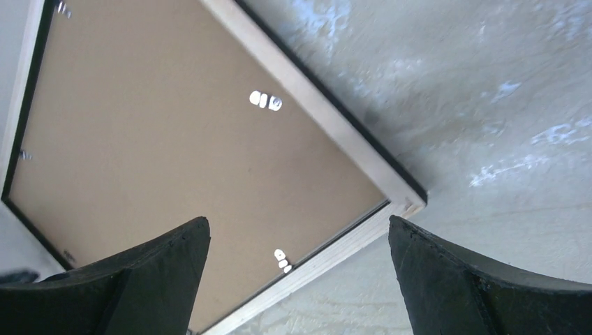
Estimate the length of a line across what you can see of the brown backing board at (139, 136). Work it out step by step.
Real size ≈ 31.6 cm
Opposite edges: (48, 40), (273, 277)
Size in the image = √((273 − 48)² + (277 − 40)²) = 327 px
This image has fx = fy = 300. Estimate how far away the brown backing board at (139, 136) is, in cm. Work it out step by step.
Distance = focal length × real size / size in the image = 300 × 31.6 / 327 = 29.0 cm
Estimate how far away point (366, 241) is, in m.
0.225
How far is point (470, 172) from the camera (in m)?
0.190
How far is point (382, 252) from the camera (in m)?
0.234
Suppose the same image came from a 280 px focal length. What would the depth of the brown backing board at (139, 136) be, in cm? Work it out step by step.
Distance = focal length × real size / size in the image = 280 × 31.6 / 327 = 27.1 cm
